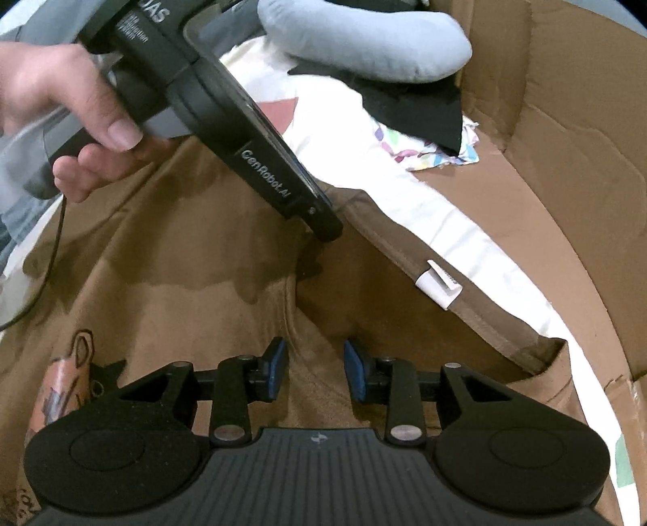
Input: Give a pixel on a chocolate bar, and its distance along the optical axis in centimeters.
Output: I can't tell, because I don't see any chocolate bar.
Input: Please identify which of the white neck label and the point at <222, 379> is nearest the camera. Use a full sentence.
Output: When the white neck label and the point at <222, 379> are compared by distance to the camera, the closer is the point at <222, 379>.
Input: Depth comparison between the point at <133, 216> and the point at <309, 81>: which is farther? Use a full sentence.
Output: Of the two, the point at <133, 216> and the point at <309, 81>, the farther is the point at <309, 81>.
